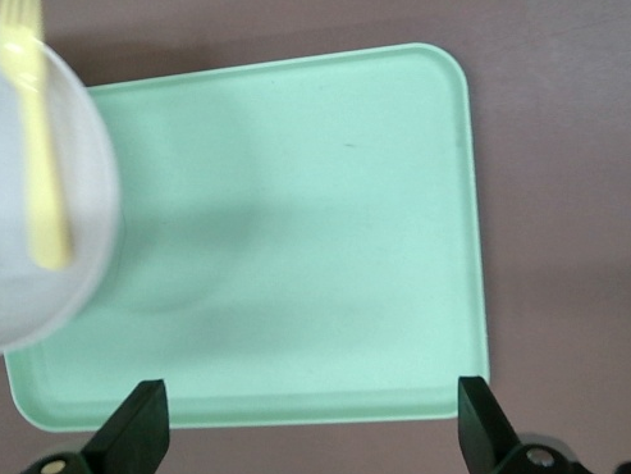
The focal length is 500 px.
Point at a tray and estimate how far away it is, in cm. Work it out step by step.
Location: (293, 278)
Opposite edges: (226, 70), (251, 424)
Size in the image = sqrt((251 - 226)^2 + (424 - 70)^2) = 355 px
Real size ≈ 26.4 cm
Depth = focal length * real size / size in the image = 500 * 26.4 / 355 = 37.2 cm
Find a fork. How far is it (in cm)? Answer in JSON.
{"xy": [45, 182], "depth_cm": 33.0}
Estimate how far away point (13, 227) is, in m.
0.35
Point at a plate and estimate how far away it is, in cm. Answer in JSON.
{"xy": [26, 300], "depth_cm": 34.2}
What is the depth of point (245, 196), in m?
0.35
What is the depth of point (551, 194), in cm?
33.3
